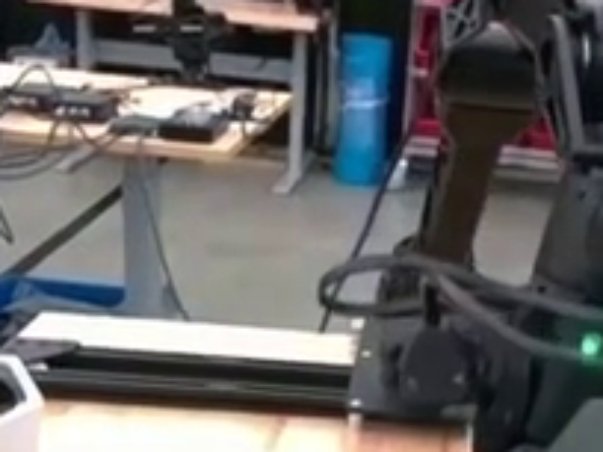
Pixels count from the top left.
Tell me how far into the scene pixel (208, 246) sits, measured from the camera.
Pixel (208, 246) sits about 387 cm away.
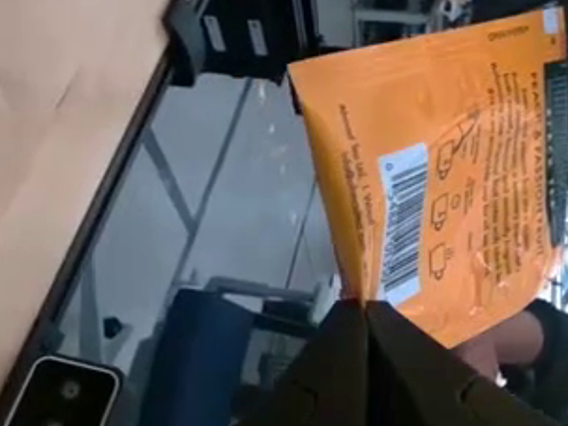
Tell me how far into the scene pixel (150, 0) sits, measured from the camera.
Pixel (150, 0) sits about 37 cm away.
